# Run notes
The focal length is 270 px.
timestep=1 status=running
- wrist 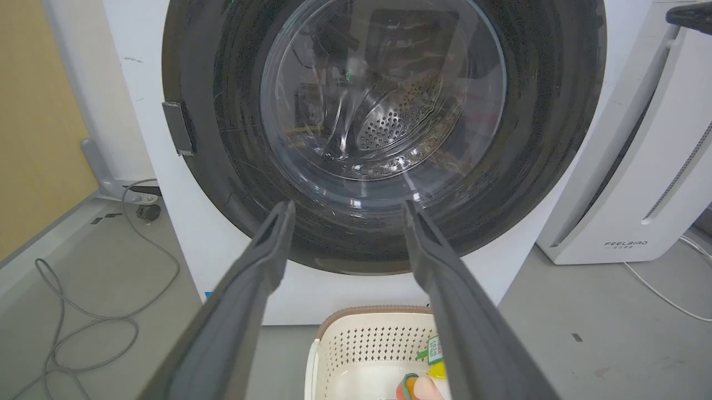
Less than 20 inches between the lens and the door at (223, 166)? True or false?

True.

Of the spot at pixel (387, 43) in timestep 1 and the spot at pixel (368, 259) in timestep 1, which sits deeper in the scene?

The spot at pixel (368, 259) in timestep 1.

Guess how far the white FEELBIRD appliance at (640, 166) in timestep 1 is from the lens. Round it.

Approx. 23 inches.

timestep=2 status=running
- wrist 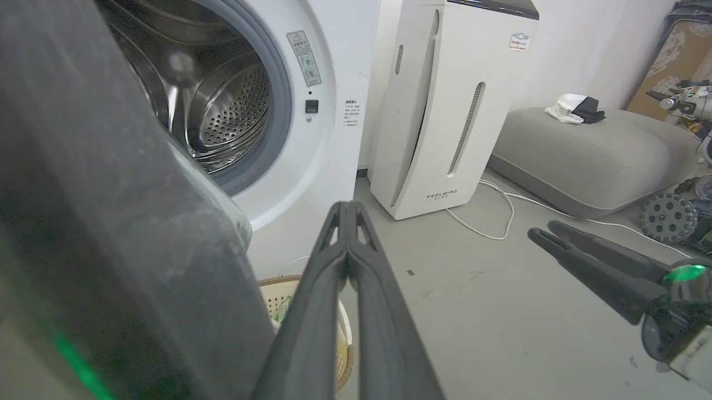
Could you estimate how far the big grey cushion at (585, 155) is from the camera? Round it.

Approx. 44 inches.

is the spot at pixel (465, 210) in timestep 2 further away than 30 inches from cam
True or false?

True.

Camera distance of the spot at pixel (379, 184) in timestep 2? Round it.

Approx. 42 inches.

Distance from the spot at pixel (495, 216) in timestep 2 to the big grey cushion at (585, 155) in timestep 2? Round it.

Approx. 19 inches.

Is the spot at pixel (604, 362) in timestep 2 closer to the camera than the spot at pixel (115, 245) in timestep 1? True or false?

True.

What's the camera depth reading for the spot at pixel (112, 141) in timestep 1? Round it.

Approx. 34 inches.

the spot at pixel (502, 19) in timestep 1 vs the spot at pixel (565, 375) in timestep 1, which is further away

The spot at pixel (565, 375) in timestep 1.

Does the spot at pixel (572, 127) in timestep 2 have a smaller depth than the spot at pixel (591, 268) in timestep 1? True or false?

False.

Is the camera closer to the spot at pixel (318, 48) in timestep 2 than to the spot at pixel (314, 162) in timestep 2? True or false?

True.

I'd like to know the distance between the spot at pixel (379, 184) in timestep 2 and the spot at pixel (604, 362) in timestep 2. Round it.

Approx. 32 inches.

